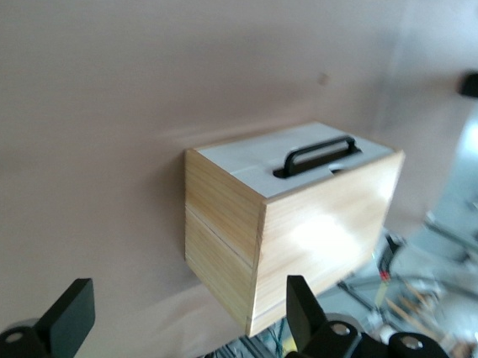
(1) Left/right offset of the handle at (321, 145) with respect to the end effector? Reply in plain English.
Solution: Around 18.5 centimeters to the right.
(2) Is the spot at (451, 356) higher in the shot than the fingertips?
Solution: No.
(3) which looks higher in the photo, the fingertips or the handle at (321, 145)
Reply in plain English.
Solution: The handle at (321, 145) is higher in the photo.
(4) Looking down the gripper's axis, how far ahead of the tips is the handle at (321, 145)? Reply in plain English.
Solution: 36.7 centimeters in the pointing direction.
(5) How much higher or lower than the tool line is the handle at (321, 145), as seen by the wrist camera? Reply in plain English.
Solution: About 5.3 centimeters up.
